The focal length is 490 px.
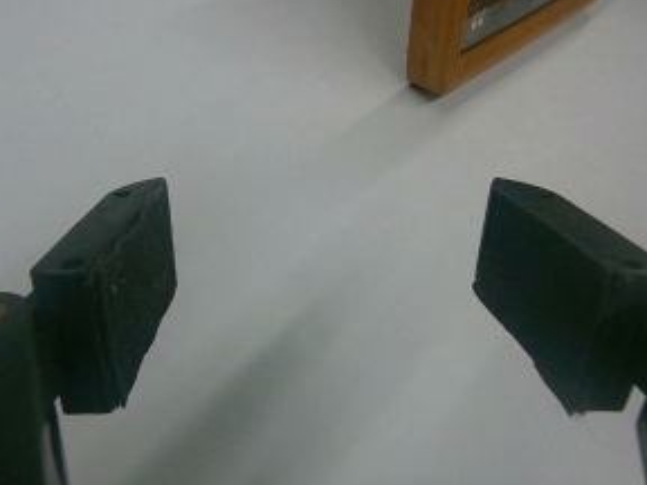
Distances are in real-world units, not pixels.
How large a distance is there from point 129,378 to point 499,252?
0.075 metres

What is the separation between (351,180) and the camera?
0.199 meters

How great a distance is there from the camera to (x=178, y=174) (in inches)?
7.03

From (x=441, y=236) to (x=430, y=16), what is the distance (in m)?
0.097

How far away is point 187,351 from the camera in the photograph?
0.490 ft

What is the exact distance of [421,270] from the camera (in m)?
0.187

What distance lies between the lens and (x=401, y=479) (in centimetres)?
14.9

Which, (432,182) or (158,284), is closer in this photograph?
(158,284)

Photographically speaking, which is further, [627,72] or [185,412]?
[627,72]

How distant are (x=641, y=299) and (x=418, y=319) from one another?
102 millimetres

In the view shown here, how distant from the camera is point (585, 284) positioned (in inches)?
3.19

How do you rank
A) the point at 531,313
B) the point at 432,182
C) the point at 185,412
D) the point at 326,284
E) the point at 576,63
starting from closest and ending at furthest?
the point at 531,313 → the point at 185,412 → the point at 326,284 → the point at 432,182 → the point at 576,63

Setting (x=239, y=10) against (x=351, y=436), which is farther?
(x=239, y=10)

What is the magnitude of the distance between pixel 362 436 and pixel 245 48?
0.170m

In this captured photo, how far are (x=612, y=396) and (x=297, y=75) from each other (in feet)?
0.591

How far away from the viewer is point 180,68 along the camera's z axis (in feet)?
0.668

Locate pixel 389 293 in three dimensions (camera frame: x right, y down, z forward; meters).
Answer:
(0.024, 0.018, 0.179)

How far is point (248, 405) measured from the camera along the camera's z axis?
0.147 meters

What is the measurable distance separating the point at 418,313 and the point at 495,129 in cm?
11.1

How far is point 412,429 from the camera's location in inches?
6.18

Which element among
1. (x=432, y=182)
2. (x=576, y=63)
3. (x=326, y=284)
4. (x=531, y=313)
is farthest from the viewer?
(x=576, y=63)

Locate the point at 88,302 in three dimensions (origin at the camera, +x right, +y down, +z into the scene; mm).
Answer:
(-35, 9, 71)

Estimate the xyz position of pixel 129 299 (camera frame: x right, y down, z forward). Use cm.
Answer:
(-3.3, 1.0, 8.2)
